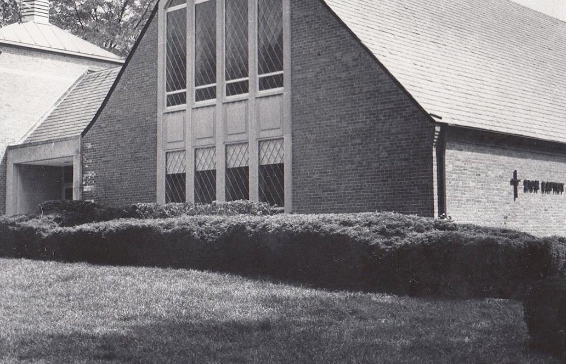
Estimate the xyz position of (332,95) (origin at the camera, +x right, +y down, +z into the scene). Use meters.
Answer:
(1.05, -1.86, 17.72)

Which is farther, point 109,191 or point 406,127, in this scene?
point 109,191

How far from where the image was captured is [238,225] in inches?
593

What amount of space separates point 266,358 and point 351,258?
474cm

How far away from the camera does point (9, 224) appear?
20068 millimetres

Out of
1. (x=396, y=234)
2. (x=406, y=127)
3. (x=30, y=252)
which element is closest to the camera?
(x=396, y=234)

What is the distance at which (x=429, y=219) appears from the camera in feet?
44.0

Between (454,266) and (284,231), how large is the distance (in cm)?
323

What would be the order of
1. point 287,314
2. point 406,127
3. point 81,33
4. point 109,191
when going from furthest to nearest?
point 81,33
point 109,191
point 406,127
point 287,314

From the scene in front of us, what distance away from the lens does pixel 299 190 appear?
18.1 meters

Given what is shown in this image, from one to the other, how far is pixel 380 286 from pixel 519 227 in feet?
20.6

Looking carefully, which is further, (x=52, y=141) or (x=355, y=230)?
(x=52, y=141)

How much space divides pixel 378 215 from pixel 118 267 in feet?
17.7

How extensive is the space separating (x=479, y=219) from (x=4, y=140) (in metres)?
18.0

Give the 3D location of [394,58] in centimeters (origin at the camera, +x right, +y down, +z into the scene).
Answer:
(236, -262, 1748)

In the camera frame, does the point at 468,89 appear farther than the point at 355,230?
Yes

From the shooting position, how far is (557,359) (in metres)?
8.66

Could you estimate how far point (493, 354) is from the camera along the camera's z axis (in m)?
8.88

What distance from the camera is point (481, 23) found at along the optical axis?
24.1 m

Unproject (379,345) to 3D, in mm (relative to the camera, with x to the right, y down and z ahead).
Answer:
(1060, 1788, 9181)

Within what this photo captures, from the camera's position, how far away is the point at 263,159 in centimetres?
1923

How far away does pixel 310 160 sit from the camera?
18065mm

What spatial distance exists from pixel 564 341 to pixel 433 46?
39.0 ft
